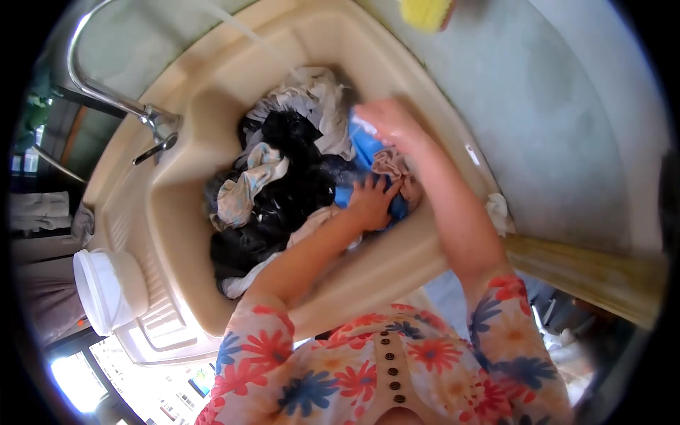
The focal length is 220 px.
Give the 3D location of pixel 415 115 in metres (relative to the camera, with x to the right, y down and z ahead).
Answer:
(0.113, -0.142, 0.312)

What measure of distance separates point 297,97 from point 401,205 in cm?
31.5

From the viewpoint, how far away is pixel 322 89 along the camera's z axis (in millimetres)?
401

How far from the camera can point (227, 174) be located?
467 mm

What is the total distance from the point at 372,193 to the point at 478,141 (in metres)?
0.229

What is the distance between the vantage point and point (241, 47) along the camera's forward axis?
341mm

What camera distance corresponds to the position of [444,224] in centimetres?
26.7

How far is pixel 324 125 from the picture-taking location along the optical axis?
1.384 ft

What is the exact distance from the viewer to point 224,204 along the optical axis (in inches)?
16.30

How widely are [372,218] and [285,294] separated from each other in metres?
0.201

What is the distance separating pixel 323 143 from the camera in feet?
1.427

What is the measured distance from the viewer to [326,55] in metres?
0.420

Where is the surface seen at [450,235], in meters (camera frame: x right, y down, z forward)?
(0.139, 0.040, 0.257)

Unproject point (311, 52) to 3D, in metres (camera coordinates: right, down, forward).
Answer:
(-0.072, -0.344, 0.399)

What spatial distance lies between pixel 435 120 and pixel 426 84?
62mm

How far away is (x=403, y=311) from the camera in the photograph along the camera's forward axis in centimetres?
44.2
